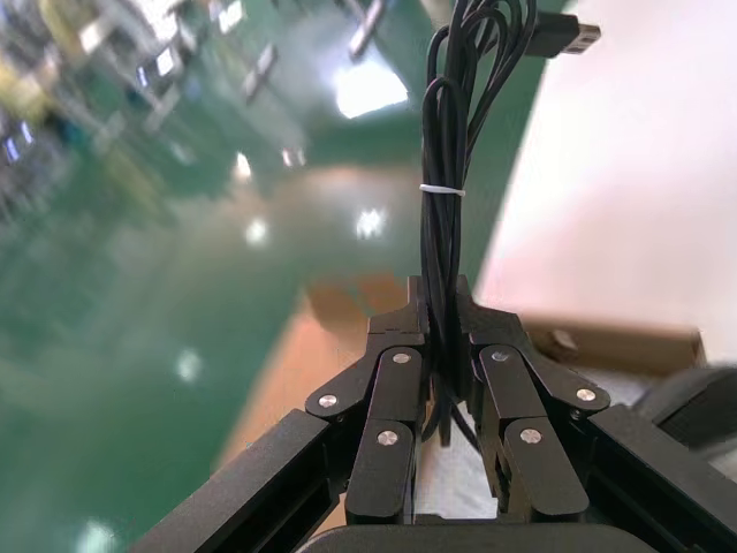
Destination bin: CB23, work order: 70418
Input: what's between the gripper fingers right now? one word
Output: Cable
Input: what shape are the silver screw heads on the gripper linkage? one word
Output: Round
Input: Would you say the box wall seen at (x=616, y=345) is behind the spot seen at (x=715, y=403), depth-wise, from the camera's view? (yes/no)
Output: yes
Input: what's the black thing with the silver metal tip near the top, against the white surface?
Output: It's a USB-type plug.
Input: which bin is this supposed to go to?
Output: It should go to bin CB23.
